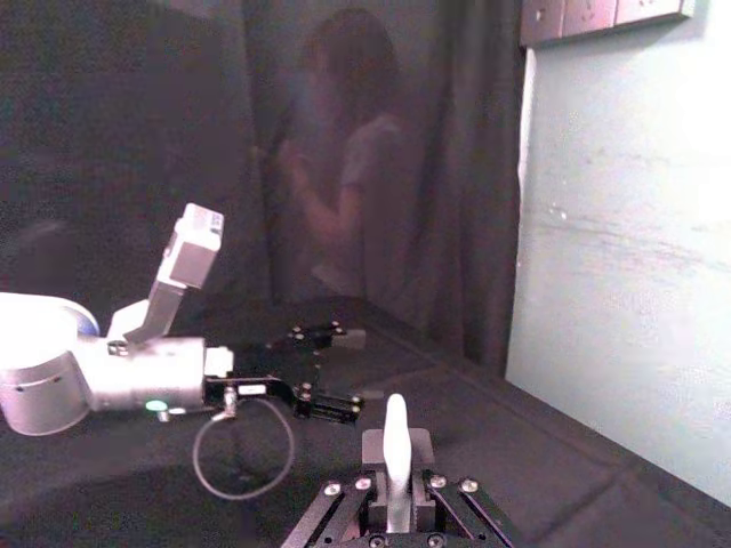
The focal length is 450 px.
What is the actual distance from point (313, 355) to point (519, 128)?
2.160ft

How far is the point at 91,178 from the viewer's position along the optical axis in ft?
2.245

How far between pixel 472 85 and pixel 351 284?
17.64 inches

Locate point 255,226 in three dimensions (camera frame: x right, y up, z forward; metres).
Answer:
(-0.197, 0.087, 0.811)

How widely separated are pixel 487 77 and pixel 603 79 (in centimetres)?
19.6

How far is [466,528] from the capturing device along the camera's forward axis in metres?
0.112

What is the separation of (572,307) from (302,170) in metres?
0.563

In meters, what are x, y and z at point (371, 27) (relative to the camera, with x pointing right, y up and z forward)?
(0.012, 0.428, 0.775)

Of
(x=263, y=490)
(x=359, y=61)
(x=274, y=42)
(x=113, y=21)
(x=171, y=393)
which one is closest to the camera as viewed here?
(x=171, y=393)

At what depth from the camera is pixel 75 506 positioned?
0.396m

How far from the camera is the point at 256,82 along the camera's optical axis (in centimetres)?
73.4

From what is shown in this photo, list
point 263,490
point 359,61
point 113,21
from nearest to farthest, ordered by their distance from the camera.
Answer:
point 263,490 < point 113,21 < point 359,61

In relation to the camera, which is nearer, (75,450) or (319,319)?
(75,450)

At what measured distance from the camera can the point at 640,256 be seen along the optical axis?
2.370ft

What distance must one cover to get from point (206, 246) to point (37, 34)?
0.566m

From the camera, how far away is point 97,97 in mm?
657

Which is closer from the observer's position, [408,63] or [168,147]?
[168,147]

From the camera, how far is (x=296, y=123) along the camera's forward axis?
0.785 metres

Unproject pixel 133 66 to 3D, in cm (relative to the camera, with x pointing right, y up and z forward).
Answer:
(-34.4, 30.9, 66.2)

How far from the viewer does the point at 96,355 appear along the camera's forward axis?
341 mm

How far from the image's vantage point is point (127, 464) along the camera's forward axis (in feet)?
1.467

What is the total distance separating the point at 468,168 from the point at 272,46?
0.414 meters

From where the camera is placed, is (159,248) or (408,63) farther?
(408,63)
